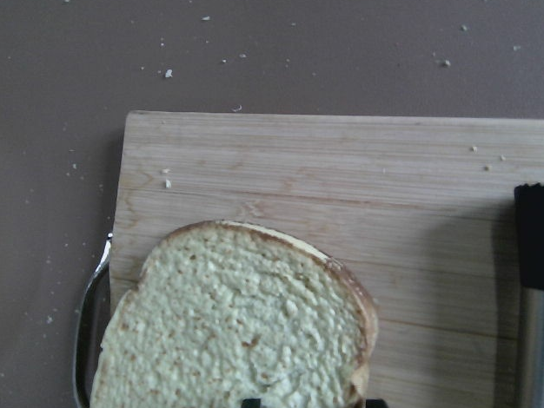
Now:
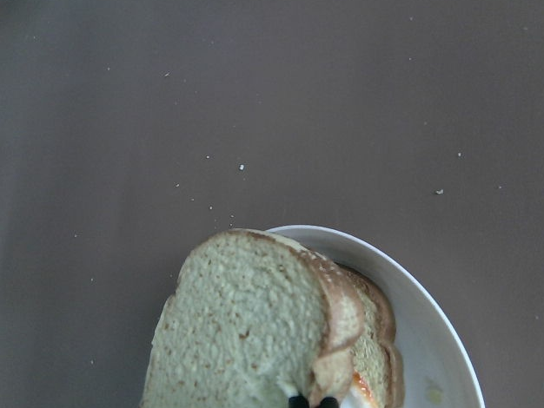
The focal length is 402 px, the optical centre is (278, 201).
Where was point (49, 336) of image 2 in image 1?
out of view
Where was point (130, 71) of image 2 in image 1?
out of view
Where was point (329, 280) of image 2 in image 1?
moved
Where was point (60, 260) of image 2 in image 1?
out of view
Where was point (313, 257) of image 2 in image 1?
moved
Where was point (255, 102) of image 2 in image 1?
out of view
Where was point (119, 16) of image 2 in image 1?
out of view
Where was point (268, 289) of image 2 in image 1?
moved
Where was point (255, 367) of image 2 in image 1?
moved
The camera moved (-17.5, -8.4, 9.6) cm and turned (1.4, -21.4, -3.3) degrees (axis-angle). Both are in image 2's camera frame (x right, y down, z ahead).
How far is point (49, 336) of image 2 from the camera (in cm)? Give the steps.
Same point in image 1: out of view, so can't triangulate
Depth by eye ≈ 44.7 cm
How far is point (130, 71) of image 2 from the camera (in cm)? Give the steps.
Same point in image 1: out of view, so can't triangulate
Depth by eye ≈ 42.0 cm
